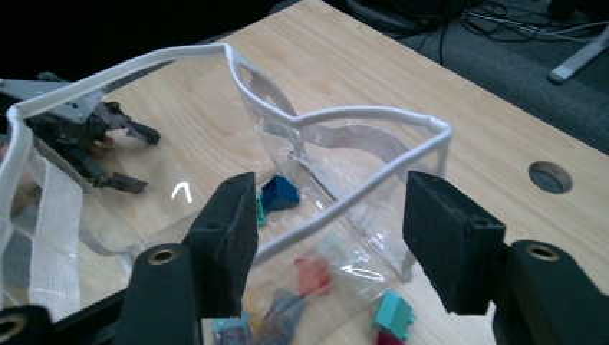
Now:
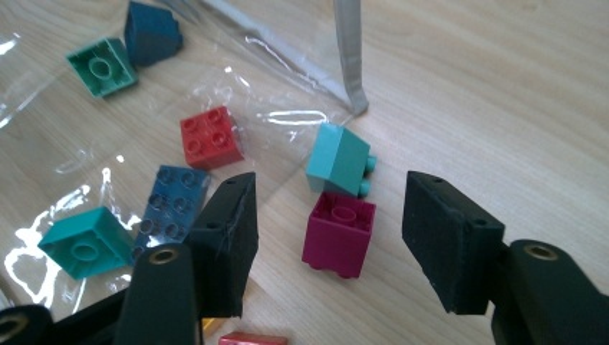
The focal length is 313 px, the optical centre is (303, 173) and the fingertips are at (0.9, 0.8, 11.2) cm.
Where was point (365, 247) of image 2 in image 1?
out of view
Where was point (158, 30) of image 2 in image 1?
[288, 196]
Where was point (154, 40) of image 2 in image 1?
[284, 201]
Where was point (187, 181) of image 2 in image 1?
[294, 304]
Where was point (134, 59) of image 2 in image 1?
[266, 207]
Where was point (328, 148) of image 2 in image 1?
[390, 307]
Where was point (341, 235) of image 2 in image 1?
out of view
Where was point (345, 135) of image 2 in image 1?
[400, 301]
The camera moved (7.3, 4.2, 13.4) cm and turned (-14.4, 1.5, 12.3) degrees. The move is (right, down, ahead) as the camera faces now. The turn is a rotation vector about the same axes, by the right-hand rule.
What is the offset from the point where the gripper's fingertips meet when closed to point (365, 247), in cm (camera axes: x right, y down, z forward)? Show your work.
Same point in image 1: out of view, so can't triangulate
Depth ≈ 14.9 cm
Right of the camera = (x − centre x) × depth ÷ focal length = (365 − 303) × 14.9 ÷ 313 = 3.0 cm
Down from the camera = (y − centre y) × depth ÷ focal length = (247 − 173) × 14.9 ÷ 313 = 3.5 cm
From the fingertips = (right, down, depth) − fingertips = (3.0, 3.5, 14.9) − (0.9, 0.8, 11.2) = (2.1, 2.7, 3.7) cm
Between the fingers? no
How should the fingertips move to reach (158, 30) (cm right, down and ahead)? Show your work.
Same point in image 1: (288, 196)
Lens distortion: small
Corrected for the turn = (288, 196) rotated by (14.4, -1.5, -12.3) degrees = (276, 121)
Parallax in x = 276 − 158 = 118 px
Pixels from centre = 276 − 303 = -27 px
Depth = (focal length × move right − pixels from centre × move ahead) ÷ parallax = (313 × 7.3 − (-27) × 13.4) ÷ 118 = (2284.9 − (-361.8)) ÷ 118 = 2646.7 ÷ 118 = 22.4 cm
Right of the camera = (x − centre x) × depth ÷ focal length = (158 − 303) × 22.4 ÷ 313 = -10.4 cm
Down from the camera = (y − centre y) × depth ÷ focal length = (30 − 173) × 22.4 ÷ 313 = -10.2 cm
From the fingertips = (right, down, depth) − fingertips = (-10.4, -10.2, 22.4) − (0.9, 0.8, 11.2) = (-11.3, -11.0, 11.2) cm
Between the fingers? no
